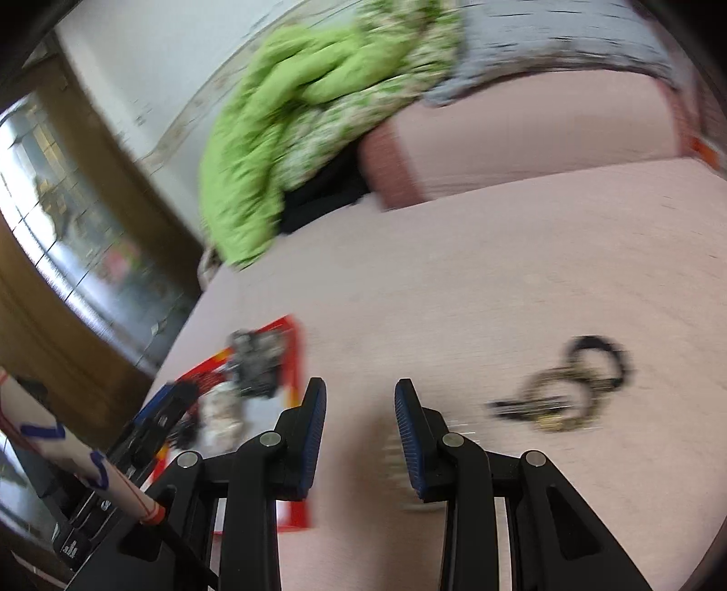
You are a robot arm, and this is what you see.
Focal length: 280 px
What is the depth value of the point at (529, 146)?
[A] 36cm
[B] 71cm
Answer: A
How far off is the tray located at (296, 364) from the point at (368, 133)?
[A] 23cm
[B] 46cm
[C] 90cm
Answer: B
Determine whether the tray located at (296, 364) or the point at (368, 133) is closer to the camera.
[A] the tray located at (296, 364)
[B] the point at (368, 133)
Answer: A
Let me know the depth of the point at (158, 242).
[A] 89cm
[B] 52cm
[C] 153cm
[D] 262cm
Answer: A
